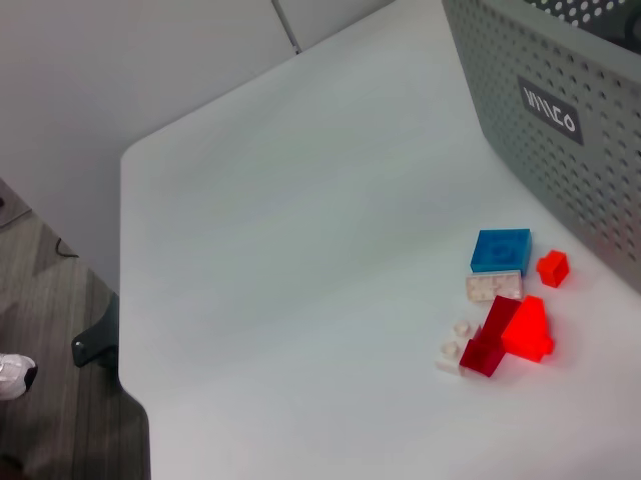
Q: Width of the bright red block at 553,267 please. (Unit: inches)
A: 0.8 in
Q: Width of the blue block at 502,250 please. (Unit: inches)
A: 1.3 in
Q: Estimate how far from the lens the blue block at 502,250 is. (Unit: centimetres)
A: 38.1 cm
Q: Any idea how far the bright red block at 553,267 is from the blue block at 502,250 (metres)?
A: 0.037 m
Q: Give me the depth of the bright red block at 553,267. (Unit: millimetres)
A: 351 mm
